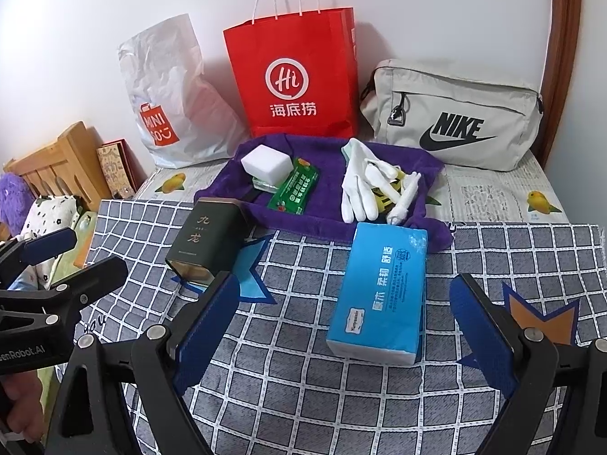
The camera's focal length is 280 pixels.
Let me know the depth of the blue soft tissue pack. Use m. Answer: Its depth is about 0.252 m.
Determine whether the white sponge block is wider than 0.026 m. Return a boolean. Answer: true
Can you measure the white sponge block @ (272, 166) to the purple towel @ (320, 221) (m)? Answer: approx 0.126 m
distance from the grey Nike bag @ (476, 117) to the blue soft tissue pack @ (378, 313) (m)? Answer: About 0.381 m apart.
